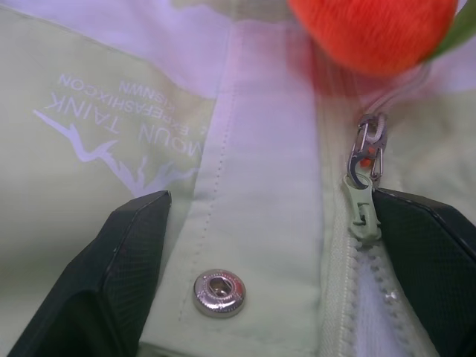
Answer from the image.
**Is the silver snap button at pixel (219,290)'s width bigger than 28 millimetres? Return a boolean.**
false

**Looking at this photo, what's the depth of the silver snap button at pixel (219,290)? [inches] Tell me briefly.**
Measured from the camera, the silver snap button at pixel (219,290) is 3.2 inches away.

